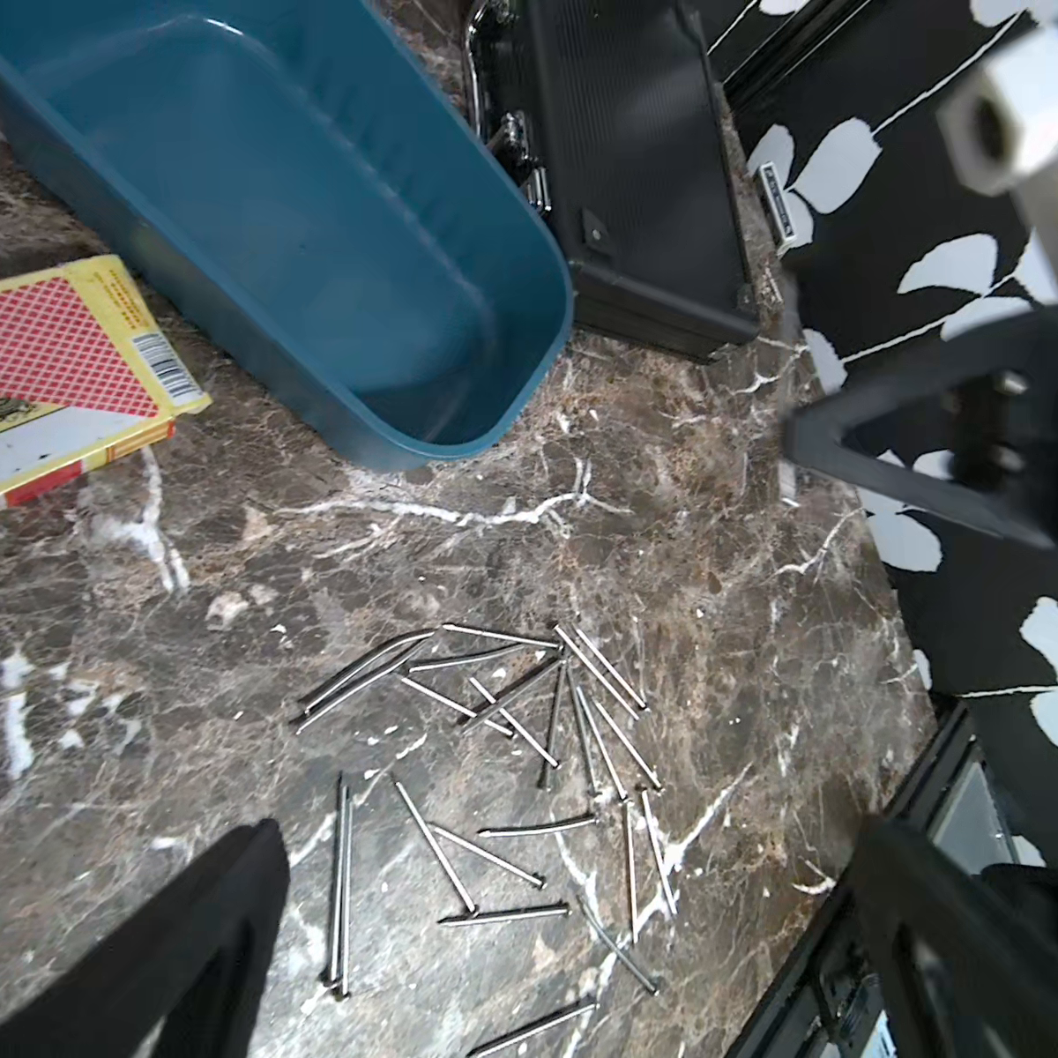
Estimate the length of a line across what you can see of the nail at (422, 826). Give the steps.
Physical size ≈ 7.3 cm
Endpoints: (393, 776), (474, 913)
Apparent size = √((474 − 393)² + (913 − 776)²) = 159 px
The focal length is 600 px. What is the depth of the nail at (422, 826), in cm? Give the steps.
Depth = focal length × physical size ÷ apparent size = 600 × 7.3 ÷ 159 = 27.5 cm
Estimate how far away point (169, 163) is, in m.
0.272
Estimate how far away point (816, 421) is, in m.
0.196
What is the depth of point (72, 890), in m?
0.203
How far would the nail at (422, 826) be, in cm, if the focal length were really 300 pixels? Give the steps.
Depth = focal length × physical size ÷ apparent size = 300 × 7.3 ÷ 159 = 13.8 cm
